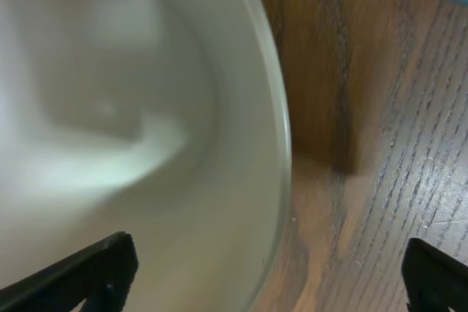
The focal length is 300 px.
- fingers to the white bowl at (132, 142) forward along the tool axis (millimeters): 50
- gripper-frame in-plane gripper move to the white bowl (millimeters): 59 to the left; 20 up
